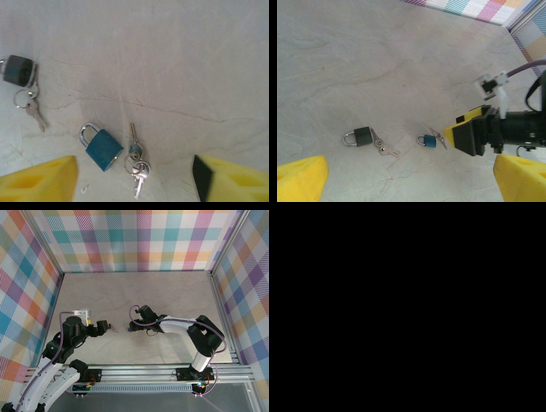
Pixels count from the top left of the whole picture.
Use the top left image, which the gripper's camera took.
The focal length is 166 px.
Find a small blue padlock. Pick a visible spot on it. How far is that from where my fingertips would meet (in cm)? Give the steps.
Where the fingertips would meet: pixel (135, 163), depth: about 9.3 cm
Small blue padlock: pixel (102, 149), depth: about 13.2 cm
Ahead = object depth - fingertip depth = 13.2 - 9.3 = 3.9 cm
Right of the fingertips: about -2.5 cm
Down from the fingertips: about 0.3 cm
Distance = sqrt(ahead^2 + right^2 + down^2) = sqrt(3.9^2 + (-2.5)^2 + 0.3^2) = 4.6 cm
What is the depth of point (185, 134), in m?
0.122
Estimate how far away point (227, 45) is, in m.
0.118
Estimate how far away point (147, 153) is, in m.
0.130
